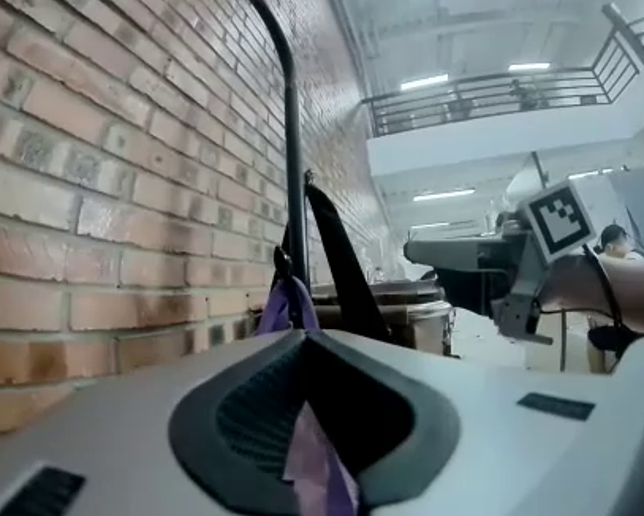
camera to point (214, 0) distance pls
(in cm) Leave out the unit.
37.3

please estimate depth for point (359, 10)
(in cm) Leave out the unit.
290.9

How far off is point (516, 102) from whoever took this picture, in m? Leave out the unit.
3.198

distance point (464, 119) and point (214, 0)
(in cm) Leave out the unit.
428.6

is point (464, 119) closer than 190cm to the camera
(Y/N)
N.

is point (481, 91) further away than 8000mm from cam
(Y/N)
N.

